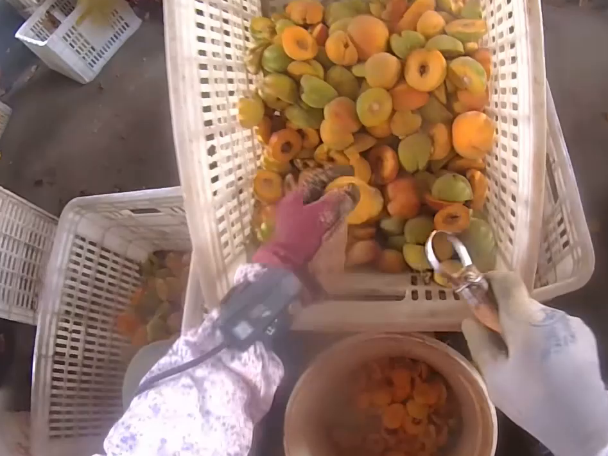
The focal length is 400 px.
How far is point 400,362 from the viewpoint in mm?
593

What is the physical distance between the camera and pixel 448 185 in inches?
18.25

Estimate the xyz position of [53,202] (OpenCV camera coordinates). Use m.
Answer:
(-0.826, -0.098, 1.109)

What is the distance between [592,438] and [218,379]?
271 mm

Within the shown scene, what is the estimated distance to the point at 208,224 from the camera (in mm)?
427

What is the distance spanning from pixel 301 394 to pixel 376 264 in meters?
0.196

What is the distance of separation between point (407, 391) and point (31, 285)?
89.4 centimetres

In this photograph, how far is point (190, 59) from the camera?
1.219ft

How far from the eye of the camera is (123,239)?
79.7 centimetres

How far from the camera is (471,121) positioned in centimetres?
41.4

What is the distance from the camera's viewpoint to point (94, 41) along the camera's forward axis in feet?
3.858

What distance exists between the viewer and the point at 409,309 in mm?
587

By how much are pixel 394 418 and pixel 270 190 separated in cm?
40.0

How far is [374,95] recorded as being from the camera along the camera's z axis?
1.473 ft

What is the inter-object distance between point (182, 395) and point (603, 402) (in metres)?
0.291

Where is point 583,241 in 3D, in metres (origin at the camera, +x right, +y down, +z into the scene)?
(0.337, 0.011, 0.394)

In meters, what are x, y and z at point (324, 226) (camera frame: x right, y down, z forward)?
(0.019, -0.002, 0.363)
